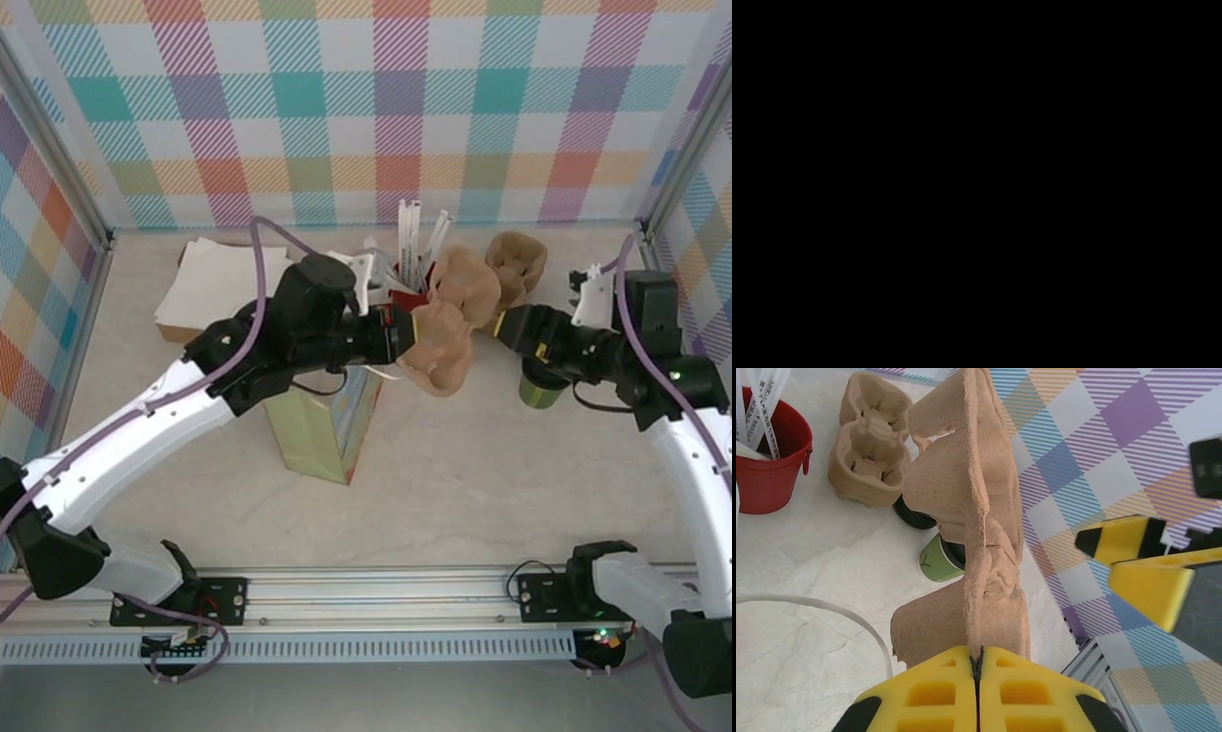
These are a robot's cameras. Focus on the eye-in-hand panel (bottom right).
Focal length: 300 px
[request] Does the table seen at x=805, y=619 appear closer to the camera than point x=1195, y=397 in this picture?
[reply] yes
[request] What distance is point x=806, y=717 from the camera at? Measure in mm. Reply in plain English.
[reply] Point x=806, y=717 has a depth from the camera of 331 mm.
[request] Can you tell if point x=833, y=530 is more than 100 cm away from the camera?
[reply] no
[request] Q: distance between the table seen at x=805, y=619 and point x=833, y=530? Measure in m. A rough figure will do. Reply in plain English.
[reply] The 3D distance between the table seen at x=805, y=619 and point x=833, y=530 comes to 0.13 m.
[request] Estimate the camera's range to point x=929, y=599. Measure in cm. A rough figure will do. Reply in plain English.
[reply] Point x=929, y=599 has a depth from the camera of 14 cm.
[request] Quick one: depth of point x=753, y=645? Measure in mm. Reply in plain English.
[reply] Seen from the camera, point x=753, y=645 lies at a depth of 326 mm.
